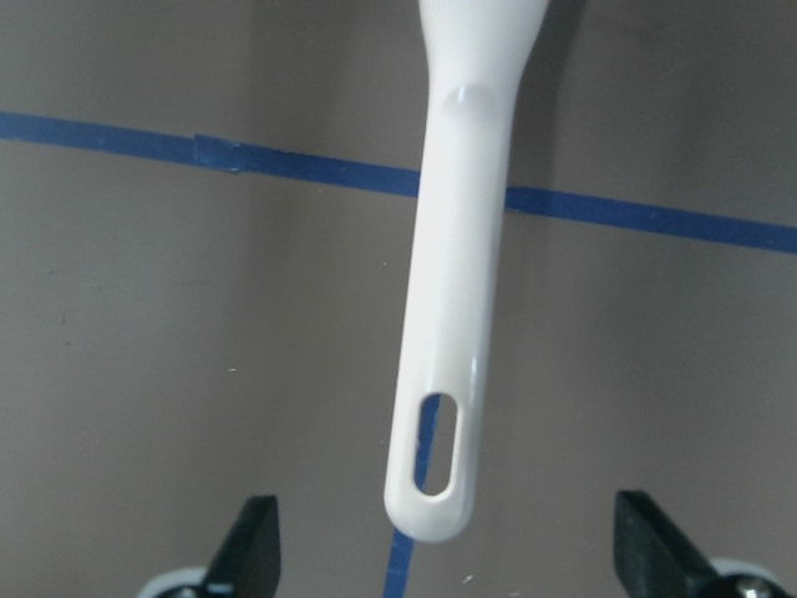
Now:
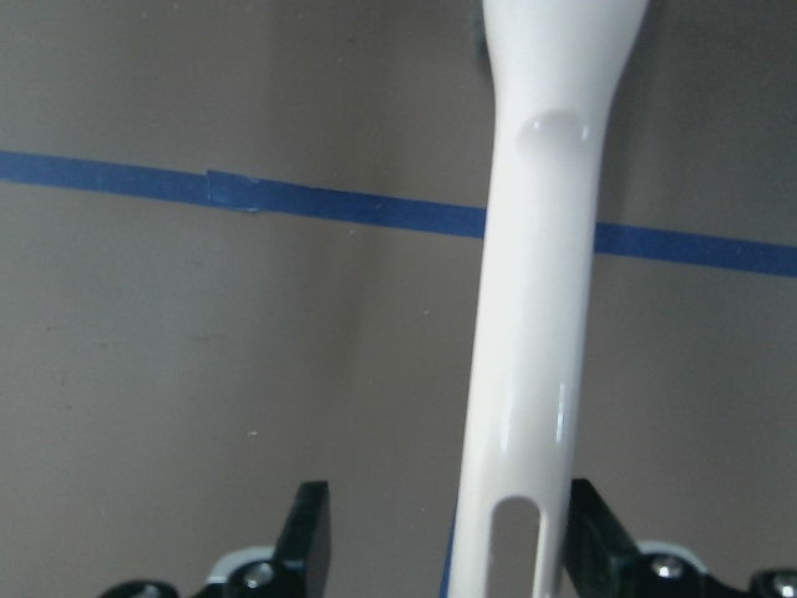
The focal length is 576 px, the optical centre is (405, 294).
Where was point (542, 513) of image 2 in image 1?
[459, 407]
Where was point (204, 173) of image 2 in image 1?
[192, 137]
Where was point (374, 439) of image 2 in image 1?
[338, 377]
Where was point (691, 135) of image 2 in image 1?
[610, 114]
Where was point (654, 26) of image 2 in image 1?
[578, 20]
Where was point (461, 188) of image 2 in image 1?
[414, 155]
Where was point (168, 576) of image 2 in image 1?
[154, 501]
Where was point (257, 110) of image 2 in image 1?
[239, 82]
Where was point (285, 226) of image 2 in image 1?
[262, 185]
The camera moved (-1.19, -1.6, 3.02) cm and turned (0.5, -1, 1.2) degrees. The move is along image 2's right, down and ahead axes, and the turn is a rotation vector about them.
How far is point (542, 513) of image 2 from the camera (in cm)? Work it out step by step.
In image 1: (459, 407)
Lens distortion: small
With the camera's turn undone = (459, 407) rotated by (-0.5, 1, -1.2) degrees = (472, 411)
Parallax in y = 411 - 513 = -102 px
Pixels from centre = 411 - 294 = 117 px
Depth = (focal length * move down - pixels from centre * move ahead) / parallax = (576 * (-1.6) - 117 * 3.02) / (-102) = (-921.6 - 353.34) / (-102) = -1274.94 / (-102) = 12.5 cm
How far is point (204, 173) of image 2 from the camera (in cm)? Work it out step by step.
In image 1: (192, 137)
Lens distortion: small
With the camera's turn undone = (192, 137) rotated by (-0.5, 1, -1.2) degrees = (201, 148)
Parallax in y = 148 - 173 = -25 px
Pixels from centre = 148 - 294 = -146 px
Depth = (focal length * move down - pixels from centre * move ahead) / parallax = (576 * (-1.6) - (-146) * 3.02) / (-25) = (-921.6 - (-440.92)) / (-25) = -480.68 / (-25) = 19.2 cm
